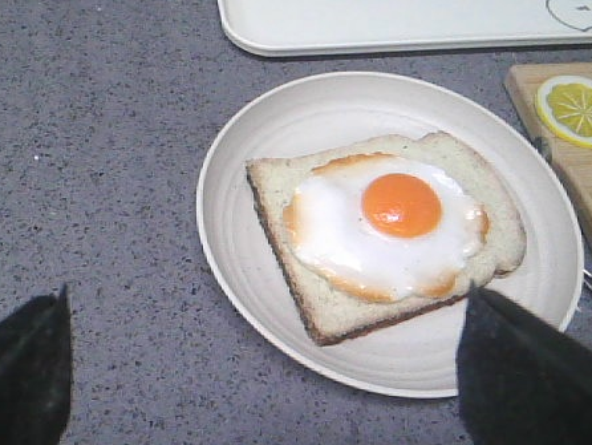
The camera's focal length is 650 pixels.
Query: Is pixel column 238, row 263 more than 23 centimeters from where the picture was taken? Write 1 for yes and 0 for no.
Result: 1
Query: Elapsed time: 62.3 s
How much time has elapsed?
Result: 62.3 seconds have elapsed.
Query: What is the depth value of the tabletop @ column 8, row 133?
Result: Approx. 36.7 centimeters.
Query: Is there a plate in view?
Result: Yes, there is.
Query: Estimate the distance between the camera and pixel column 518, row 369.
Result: Approx. 9.1 centimeters.
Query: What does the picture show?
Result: A fried egg on a slice of bread sits on a pale plate on a speckled grey surface, with a white tray and a wooden board with a lemon slice partly in view.
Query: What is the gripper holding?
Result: The gripper doesn't appear to be holding anything.
